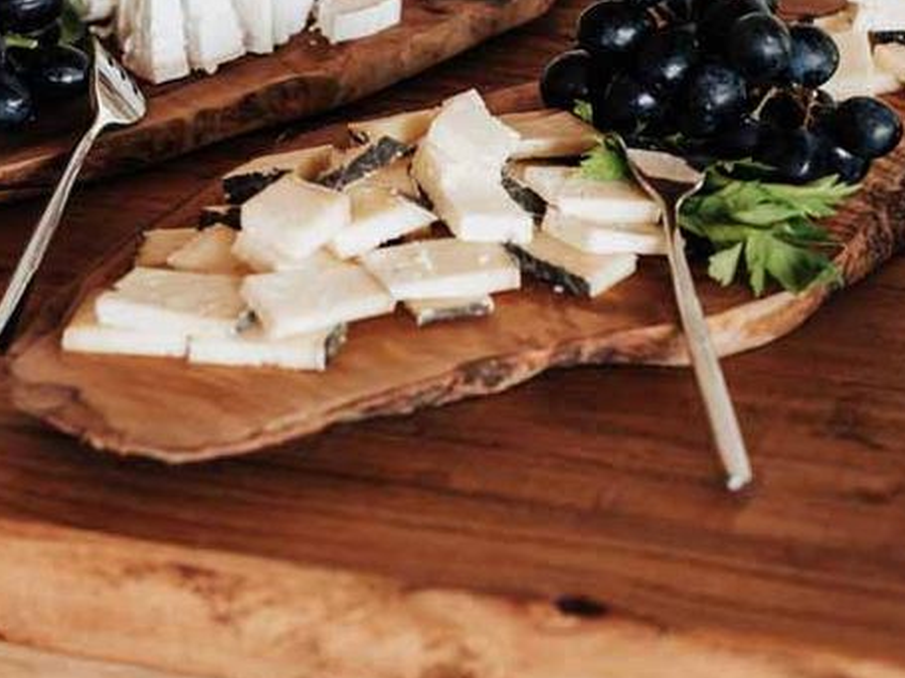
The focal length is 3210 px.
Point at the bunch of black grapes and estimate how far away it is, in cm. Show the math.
Location: (715, 70)
Endpoints: (583, 14), (894, 146)
Size in the image = √((894 − 583)² + (146 − 14)²) = 338 px
True size ≈ 10.4 cm
Distance = focal length × true size ÷ size in the image = 3210 × 10.4 ÷ 338 = 98.8 cm
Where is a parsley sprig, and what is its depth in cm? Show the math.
Location: (750, 221)
Endpoints: (585, 158), (840, 271)
Size in the image = √((840 − 585)² + (271 − 158)²) = 279 px
True size ≈ 8.4 cm
Distance = focal length × true size ÷ size in the image = 3210 × 8.4 ÷ 279 = 96.6 cm
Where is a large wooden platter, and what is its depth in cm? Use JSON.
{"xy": [555, 321], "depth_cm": 93.6}
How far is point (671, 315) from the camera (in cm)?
94.1
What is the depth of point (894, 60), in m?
1.066
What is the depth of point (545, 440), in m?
0.912
